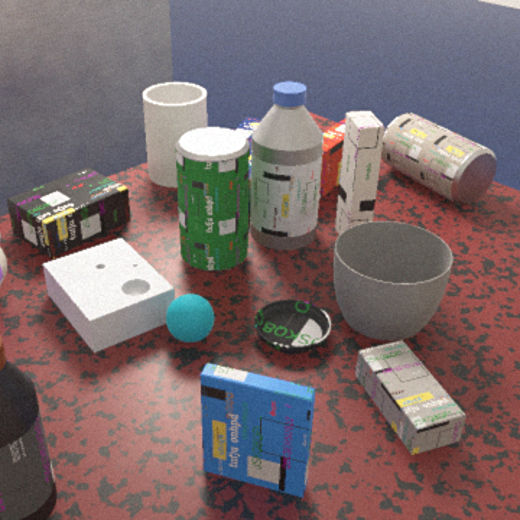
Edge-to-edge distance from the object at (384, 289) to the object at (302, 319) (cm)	1.3 centimetres
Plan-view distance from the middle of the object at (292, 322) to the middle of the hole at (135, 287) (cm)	13.3 centimetres
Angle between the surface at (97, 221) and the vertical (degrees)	0 degrees
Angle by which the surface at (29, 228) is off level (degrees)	90 degrees
